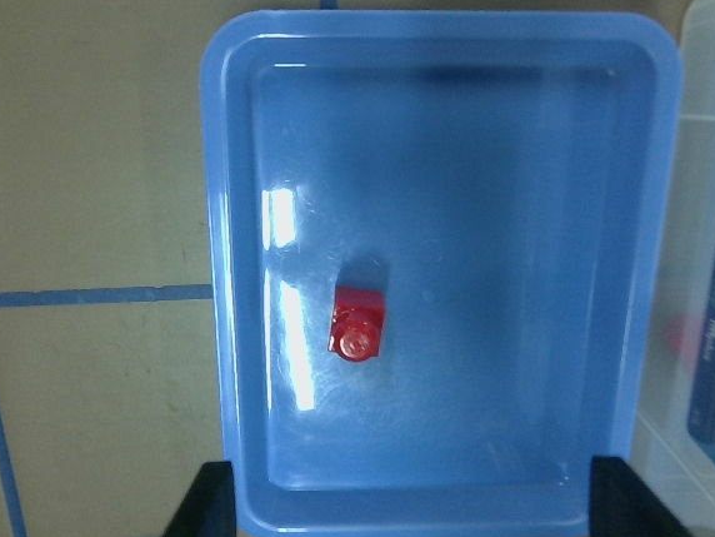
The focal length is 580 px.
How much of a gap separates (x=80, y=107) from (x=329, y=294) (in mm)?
183

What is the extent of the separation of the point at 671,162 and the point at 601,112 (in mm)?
52

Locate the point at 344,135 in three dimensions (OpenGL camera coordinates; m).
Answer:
(-0.008, 0.079, -0.343)

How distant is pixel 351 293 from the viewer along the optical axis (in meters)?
0.356

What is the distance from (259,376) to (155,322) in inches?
2.94

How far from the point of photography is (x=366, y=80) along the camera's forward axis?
0.334 meters

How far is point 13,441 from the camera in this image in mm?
395

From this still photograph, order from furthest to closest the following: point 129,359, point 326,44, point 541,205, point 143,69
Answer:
point 129,359
point 541,205
point 143,69
point 326,44

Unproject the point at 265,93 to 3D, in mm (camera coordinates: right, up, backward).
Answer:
(-53, 101, -335)

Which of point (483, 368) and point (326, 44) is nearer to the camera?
point (326, 44)

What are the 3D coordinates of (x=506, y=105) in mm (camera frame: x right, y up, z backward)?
(88, 96, -339)

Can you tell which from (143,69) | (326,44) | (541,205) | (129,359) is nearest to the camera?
(326,44)

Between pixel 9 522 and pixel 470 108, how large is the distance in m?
0.421

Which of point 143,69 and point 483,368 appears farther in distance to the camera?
point 483,368

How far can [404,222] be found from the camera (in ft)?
1.174

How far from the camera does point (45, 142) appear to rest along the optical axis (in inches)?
13.47

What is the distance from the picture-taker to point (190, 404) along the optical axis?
389 millimetres

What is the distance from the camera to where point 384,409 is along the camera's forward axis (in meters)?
0.391

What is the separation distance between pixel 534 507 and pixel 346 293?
7.89 inches

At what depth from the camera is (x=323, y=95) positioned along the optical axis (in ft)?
1.103

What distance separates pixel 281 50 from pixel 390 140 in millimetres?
80

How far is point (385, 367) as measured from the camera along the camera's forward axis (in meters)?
0.383

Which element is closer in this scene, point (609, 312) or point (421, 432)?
point (609, 312)
